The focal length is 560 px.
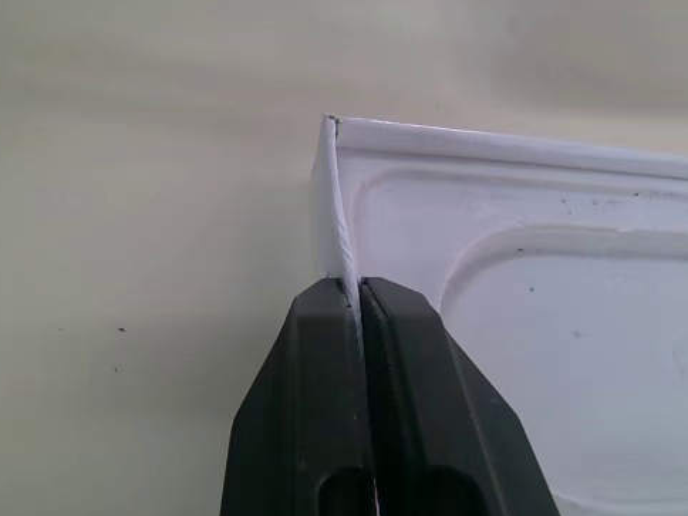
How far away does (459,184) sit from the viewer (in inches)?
4.79

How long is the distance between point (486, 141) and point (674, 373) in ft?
0.200

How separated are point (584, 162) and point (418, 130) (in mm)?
41

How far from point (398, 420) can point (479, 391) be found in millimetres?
11

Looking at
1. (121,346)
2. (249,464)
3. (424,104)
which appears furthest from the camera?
(424,104)

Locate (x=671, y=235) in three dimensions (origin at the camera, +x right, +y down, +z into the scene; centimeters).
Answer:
(7.4, -0.5, 13.3)

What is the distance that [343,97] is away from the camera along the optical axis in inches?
5.21

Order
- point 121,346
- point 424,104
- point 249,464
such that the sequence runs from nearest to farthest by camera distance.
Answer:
point 249,464
point 121,346
point 424,104

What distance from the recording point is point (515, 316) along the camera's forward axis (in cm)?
11.6

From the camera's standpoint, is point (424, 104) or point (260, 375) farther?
point (424, 104)

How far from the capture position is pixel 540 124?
14.2 cm

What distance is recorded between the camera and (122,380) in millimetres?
95

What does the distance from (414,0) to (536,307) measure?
105mm

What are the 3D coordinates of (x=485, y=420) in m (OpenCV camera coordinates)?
(0.016, 0.019, 0.066)

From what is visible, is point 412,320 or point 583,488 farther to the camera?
point 583,488

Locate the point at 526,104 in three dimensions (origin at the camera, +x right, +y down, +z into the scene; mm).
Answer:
(46, -39, 147)

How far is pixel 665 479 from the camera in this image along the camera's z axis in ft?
0.346

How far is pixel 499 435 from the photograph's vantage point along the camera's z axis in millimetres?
65

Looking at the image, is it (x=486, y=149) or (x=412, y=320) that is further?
(x=486, y=149)

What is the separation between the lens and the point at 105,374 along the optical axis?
95mm

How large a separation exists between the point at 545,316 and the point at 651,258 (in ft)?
0.109

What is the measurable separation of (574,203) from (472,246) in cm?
2.9

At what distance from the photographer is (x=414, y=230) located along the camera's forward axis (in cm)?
11.5
